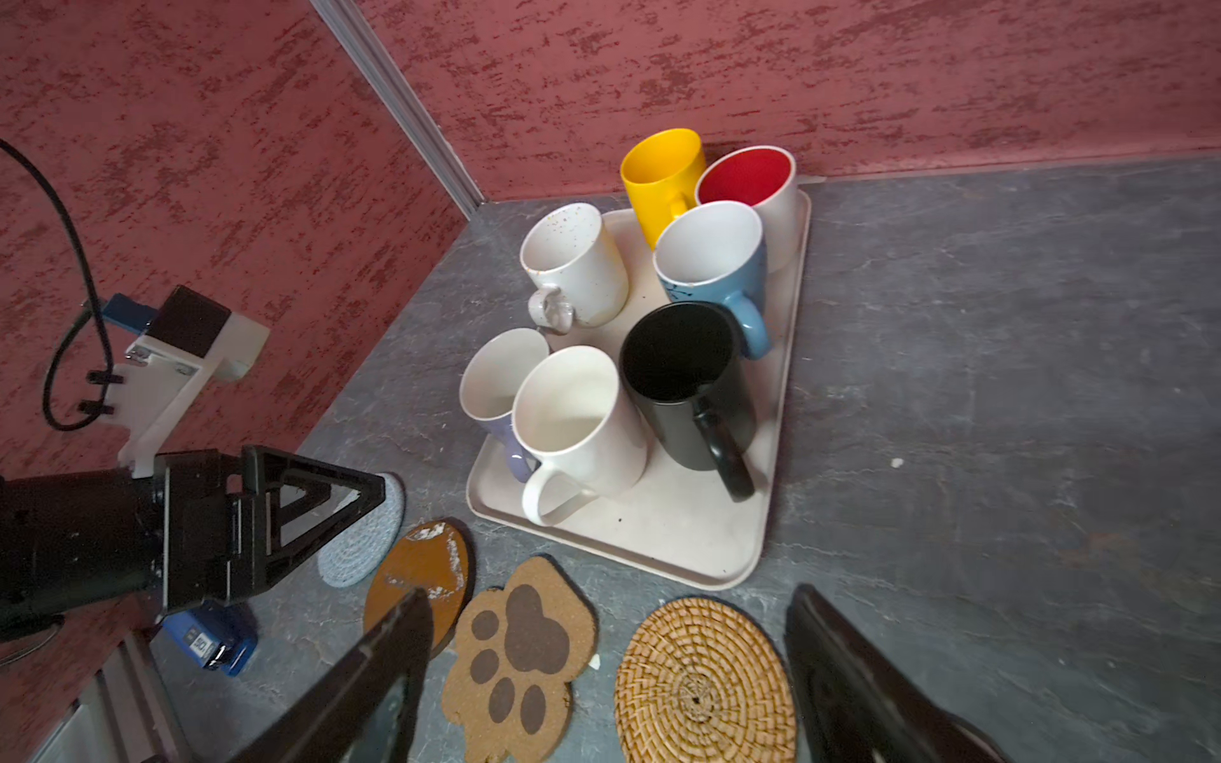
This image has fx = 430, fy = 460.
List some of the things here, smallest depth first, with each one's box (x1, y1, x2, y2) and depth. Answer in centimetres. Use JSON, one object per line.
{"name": "blue plastic object", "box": [102, 293, 158, 335], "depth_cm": 21.5}
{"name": "woven wicker coaster", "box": [615, 598, 796, 763], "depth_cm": 26.3}
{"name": "paw-shaped cork coaster", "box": [442, 557, 597, 763], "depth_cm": 31.6}
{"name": "white tray", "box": [466, 192, 811, 590], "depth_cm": 32.1}
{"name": "black mug", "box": [619, 301, 756, 502], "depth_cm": 35.2}
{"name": "white mug", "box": [511, 345, 647, 526], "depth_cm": 35.2}
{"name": "blue mug", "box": [653, 200, 772, 360], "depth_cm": 35.8}
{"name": "brown round coaster", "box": [364, 521, 472, 657], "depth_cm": 38.4}
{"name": "white mug", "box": [520, 203, 629, 334], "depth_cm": 39.4}
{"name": "purple and white mug", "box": [459, 328, 550, 483], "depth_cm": 39.5}
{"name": "white mug", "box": [696, 146, 808, 273], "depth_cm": 40.2}
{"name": "yellow mug", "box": [621, 128, 706, 249], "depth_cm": 45.7}

